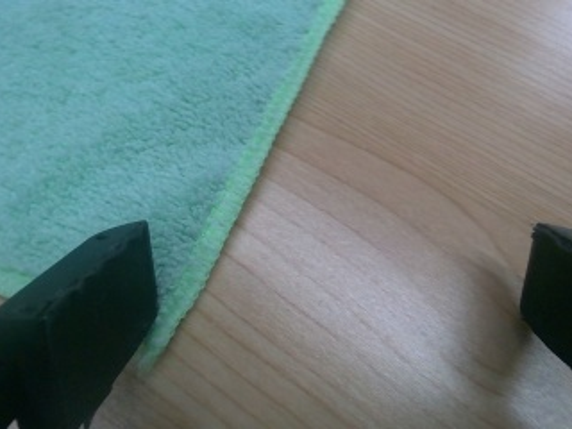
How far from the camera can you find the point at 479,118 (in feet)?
0.398

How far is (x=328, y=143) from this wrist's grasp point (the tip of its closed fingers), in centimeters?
2.9

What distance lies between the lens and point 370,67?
131 millimetres

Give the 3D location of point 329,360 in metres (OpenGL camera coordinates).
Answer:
(0.011, -0.035, -0.094)

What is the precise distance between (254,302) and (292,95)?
0.067 m

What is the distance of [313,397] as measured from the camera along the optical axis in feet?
0.298

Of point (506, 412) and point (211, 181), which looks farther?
point (211, 181)

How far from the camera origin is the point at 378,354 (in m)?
0.094

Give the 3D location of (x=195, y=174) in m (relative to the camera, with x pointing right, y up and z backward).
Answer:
(-0.026, 0.012, -0.114)

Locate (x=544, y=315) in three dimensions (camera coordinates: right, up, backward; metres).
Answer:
(0.053, -0.021, -0.077)

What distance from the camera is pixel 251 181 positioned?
11.4 cm

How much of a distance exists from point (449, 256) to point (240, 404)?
0.215ft

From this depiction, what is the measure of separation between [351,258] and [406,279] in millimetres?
16

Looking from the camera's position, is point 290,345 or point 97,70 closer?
point 290,345

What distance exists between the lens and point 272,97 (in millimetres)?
125

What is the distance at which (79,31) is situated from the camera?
0.409 feet

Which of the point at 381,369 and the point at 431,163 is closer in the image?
the point at 381,369

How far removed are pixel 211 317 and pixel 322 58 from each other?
0.092 meters

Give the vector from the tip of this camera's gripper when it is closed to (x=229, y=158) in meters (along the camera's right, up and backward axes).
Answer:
(-0.030, 0.023, -0.005)

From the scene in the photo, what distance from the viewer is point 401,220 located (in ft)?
0.355

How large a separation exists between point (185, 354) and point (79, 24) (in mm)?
108

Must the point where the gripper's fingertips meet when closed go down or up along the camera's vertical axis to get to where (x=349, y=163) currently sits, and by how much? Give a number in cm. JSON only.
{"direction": "up", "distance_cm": 2.2}

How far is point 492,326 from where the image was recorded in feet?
0.316

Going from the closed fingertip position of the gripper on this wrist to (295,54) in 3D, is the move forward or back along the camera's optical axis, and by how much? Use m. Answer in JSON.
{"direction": "forward", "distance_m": 0.020}
